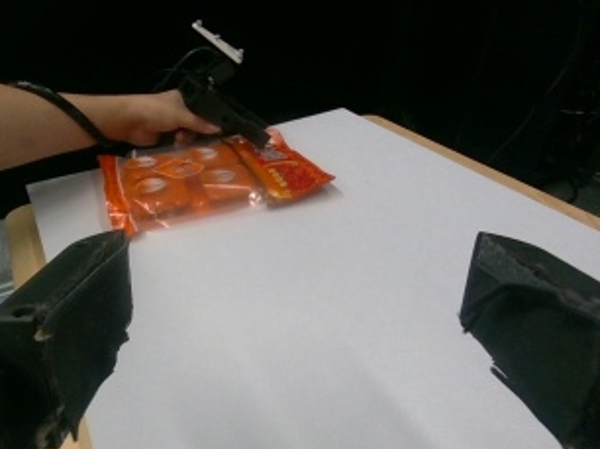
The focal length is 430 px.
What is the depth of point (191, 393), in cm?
29.7
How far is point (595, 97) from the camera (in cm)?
152.8
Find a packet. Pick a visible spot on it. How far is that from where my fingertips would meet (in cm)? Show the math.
Where the fingertips would meet: pixel (287, 259), depth ≈ 11.2 cm
Packet: pixel (173, 185), depth ≈ 48.2 cm
Ahead = object depth − fingertip depth = 48.2 − 11.2 = 37.0 cm
Right of the fingertips ≈ -10.0 cm
Down from the fingertips ≈ -6.2 cm
Straight-line distance = √(ahead² + right² + down²) = √(37.0² + (-10.0)² + (-6.2)²) = 38.8 cm
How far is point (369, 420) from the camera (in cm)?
27.6
